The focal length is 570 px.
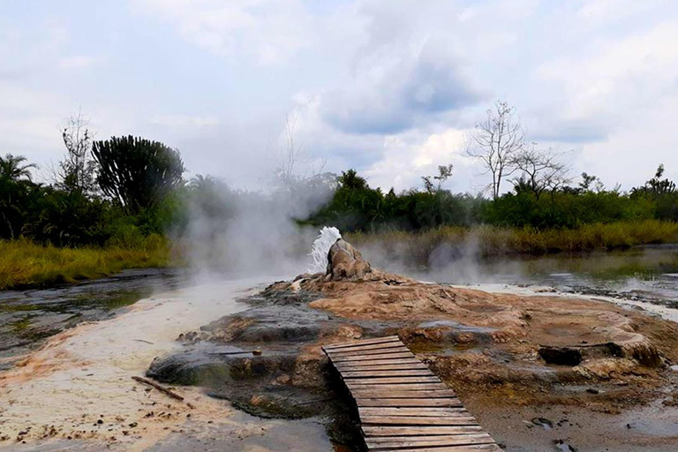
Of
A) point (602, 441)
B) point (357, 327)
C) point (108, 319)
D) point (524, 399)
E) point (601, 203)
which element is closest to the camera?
point (602, 441)

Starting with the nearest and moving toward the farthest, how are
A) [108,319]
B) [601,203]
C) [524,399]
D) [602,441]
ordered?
[602,441], [524,399], [108,319], [601,203]

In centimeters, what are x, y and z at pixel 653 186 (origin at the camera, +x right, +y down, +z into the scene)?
(2609, -326, 4744)

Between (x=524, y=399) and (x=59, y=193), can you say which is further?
(x=59, y=193)

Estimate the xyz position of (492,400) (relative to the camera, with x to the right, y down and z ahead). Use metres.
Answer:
(1.37, 1.56, 5.12)

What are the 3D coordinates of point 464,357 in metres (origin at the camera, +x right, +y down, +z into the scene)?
(1.31, 1.37, 5.94)

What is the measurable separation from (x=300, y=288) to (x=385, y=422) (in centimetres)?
655

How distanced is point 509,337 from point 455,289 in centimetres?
298

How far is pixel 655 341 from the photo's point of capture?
6.99 m

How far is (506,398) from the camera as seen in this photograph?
516 cm

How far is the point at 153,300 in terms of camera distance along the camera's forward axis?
11.5 meters

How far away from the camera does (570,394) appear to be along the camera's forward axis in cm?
523

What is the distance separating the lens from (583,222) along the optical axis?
28188 mm

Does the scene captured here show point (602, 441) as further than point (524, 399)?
No

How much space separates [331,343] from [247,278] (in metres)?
9.81

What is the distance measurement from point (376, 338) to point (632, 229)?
2550 cm

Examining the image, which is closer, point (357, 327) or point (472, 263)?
point (357, 327)

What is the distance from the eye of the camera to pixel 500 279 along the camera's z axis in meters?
15.1

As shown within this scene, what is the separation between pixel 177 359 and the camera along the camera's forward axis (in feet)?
20.2

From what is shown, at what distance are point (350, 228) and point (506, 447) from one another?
21.8 m

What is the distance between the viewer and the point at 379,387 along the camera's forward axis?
484cm

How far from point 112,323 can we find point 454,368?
17.7 ft

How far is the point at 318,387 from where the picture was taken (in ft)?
18.2
